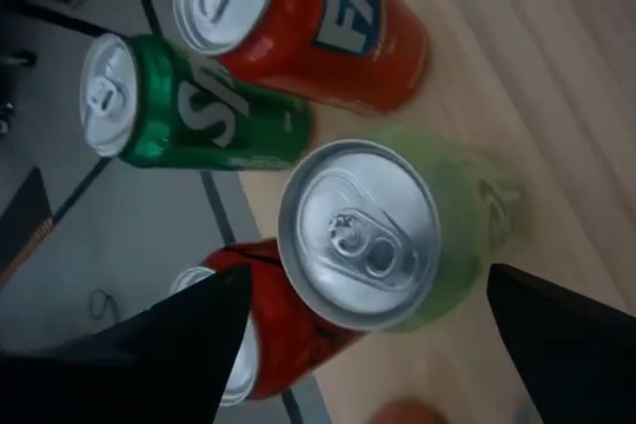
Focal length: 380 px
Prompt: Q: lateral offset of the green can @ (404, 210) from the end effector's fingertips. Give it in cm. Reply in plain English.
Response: Approximately 0.7 cm right.

